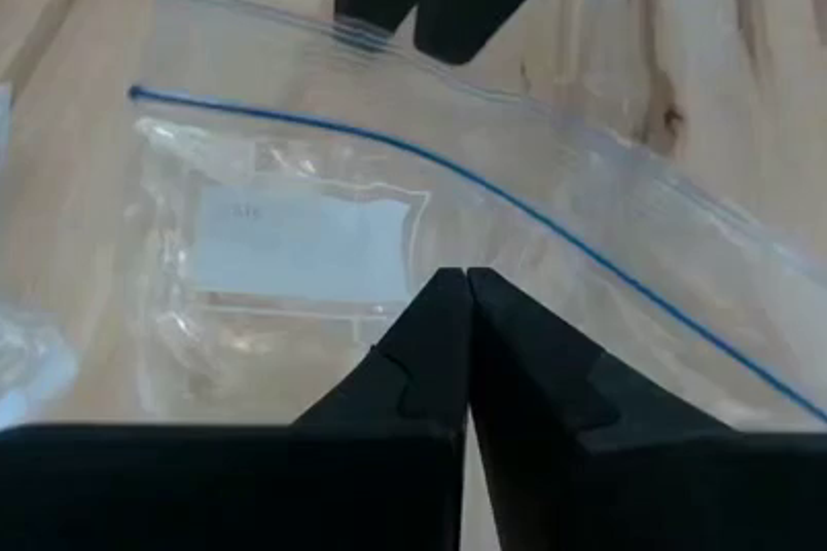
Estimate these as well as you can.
The scene depth at the white label at (293, 245) is 0.214 m.
In the real scene, the blue strip at (142, 93) and the white label at (293, 245) are separated by 0.095 m, point to point.
The real-world length of the white label at (293, 245) comes to approximately 0.069 m.
